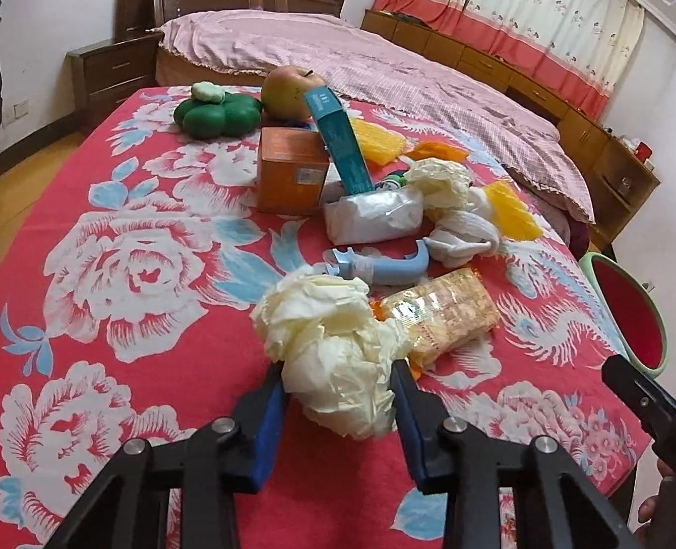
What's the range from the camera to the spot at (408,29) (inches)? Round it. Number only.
93
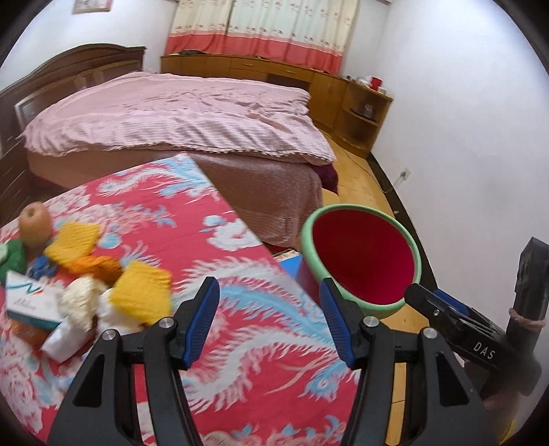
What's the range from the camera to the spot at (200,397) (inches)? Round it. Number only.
5
